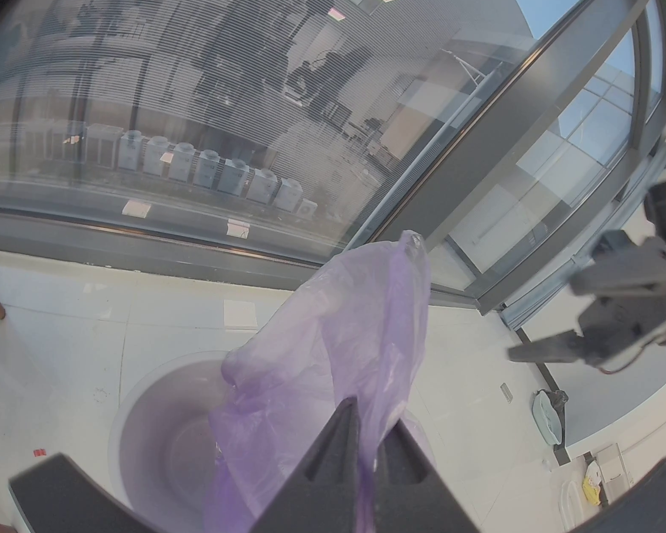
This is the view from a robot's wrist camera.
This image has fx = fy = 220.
[request] Determine the distance from the spot at (458,132) to the spot at (211,115). (in millimetres)
[reply] About 592 mm
[request] Not the pixel distance, the real one: how far is the spot at (173,265) from the spot at (220,170), in millimetres?
[reply] About 242 mm
[request] Estimate the camera's range to the spot at (153,279). (in millimetres)
[reply] About 449 mm
[request] Along the camera's viewing axis, how much farther is the spot at (458,132) than the spot at (233,141), in millimetres?
[reply] About 72 mm
[request] I'm wondering how far the spot at (233,141) is from the spot at (153,279). (in millimetres)
[reply] About 361 mm
[request] Going by depth from the camera, is the spot at (164,306) the nearer one relative to the spot at (211,115)?
[reply] No
[request] Depth to the spot at (173,265), please. (in millimetres)
[reply] About 467 mm
[request] For this image, determine the depth of the spot at (220,170). (in millimetres)
[reply] About 449 mm
